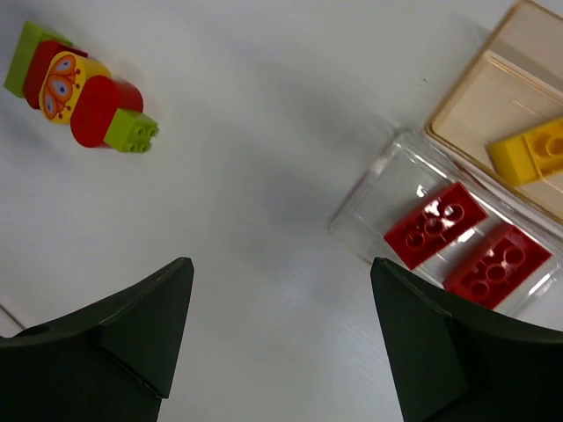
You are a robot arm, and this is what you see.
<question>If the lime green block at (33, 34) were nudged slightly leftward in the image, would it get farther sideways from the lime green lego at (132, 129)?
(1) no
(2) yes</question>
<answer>(2) yes</answer>
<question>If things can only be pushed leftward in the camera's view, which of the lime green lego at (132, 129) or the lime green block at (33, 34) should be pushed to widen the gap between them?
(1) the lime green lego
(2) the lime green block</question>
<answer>(2) the lime green block</answer>
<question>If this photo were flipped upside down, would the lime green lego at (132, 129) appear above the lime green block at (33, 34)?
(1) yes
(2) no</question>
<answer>(1) yes</answer>
